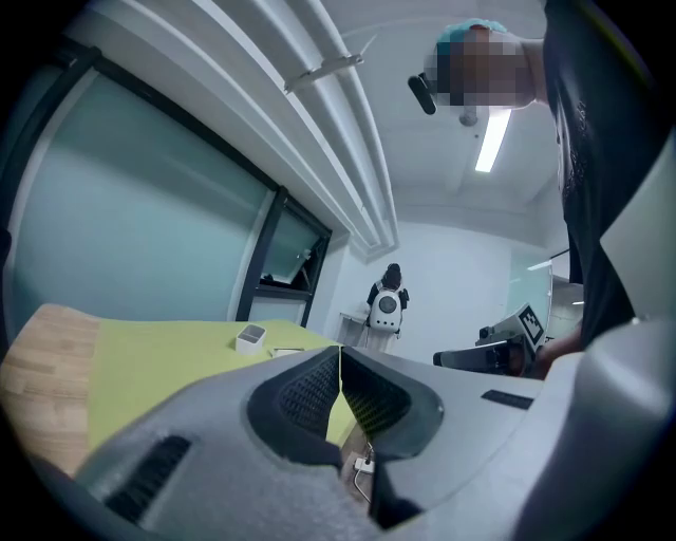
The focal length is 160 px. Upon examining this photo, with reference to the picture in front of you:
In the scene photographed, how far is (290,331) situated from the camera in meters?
0.966

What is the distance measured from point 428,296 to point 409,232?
3.641 feet

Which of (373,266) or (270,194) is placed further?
(373,266)

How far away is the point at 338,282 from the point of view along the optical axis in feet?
6.267

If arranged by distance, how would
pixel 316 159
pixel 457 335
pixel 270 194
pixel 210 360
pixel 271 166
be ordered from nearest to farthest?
pixel 210 360 → pixel 271 166 → pixel 316 159 → pixel 270 194 → pixel 457 335

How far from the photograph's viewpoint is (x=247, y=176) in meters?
1.026

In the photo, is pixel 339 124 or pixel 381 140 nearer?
pixel 339 124

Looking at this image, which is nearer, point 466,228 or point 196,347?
point 196,347

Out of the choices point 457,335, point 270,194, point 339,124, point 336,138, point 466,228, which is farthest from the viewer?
point 466,228

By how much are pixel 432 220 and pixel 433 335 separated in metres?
1.898

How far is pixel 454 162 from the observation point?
1.830 metres

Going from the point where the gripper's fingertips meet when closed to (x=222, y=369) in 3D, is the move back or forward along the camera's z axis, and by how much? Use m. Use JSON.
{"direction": "forward", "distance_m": 0.290}

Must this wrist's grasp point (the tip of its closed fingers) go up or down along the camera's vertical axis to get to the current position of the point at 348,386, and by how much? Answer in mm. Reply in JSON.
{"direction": "down", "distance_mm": 29}

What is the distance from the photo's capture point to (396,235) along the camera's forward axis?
2141mm

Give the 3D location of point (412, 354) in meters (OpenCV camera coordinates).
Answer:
(1.146, 1.333, 2.168)

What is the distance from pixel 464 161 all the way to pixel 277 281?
305.4 cm

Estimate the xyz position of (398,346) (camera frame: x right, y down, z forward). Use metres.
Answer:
(0.951, 1.224, 2.284)

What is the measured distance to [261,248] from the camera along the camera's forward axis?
1.187m

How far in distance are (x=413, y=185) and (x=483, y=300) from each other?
7.795 ft

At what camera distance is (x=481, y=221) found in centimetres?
210.8

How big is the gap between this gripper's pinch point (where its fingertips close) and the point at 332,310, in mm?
1856

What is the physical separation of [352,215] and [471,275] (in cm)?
204.2

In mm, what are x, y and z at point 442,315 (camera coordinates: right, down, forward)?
(1573, 713, 2125)

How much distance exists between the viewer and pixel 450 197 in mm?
2402

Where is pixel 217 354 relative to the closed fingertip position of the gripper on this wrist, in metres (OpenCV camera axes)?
(-0.451, 0.262, 0.349)

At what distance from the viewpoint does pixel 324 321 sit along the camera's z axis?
1.834 meters

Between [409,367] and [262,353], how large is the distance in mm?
703
